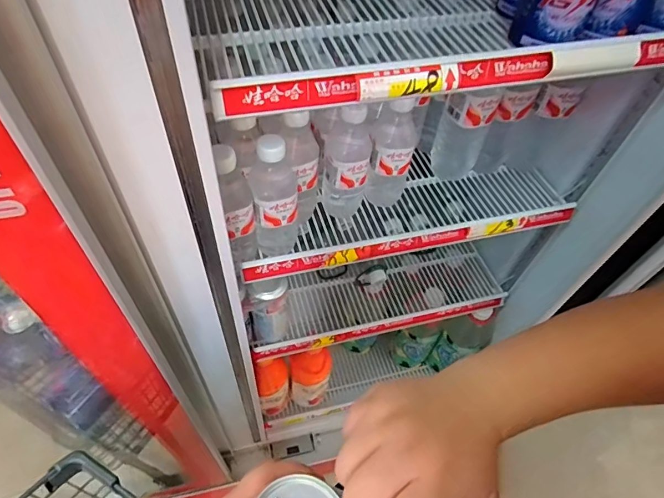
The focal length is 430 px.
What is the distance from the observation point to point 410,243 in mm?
609

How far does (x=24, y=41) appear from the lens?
0.224 metres

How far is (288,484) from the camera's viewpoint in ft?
0.853

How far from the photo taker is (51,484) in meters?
0.556

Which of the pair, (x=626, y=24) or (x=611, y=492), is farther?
(x=611, y=492)

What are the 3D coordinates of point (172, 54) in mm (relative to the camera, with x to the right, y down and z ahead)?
(-101, -123, 268)

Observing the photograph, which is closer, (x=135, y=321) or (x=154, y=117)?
(x=154, y=117)

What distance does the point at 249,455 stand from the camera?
0.985 metres

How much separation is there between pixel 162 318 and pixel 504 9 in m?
0.501

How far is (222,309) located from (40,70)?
0.326m

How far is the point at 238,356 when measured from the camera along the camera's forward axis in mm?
620

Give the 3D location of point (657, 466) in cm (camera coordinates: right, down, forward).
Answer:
(36.7, 24.6, 51.0)

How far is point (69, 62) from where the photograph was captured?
25.2cm

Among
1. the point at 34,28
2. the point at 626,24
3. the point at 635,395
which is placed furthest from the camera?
the point at 626,24

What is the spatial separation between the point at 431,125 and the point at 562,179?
0.701ft

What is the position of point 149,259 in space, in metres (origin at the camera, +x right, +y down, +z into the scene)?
(-0.175, 0.010, 0.404)

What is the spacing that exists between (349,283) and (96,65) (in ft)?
2.167

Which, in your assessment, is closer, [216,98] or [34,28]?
[34,28]

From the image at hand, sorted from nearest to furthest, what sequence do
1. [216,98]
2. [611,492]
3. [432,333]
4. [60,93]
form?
[60,93]
[216,98]
[611,492]
[432,333]

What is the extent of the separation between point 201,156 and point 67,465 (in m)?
0.502

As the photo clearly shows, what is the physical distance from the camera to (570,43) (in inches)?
16.58

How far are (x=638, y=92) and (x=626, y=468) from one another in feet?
1.512

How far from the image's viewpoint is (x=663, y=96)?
550 mm
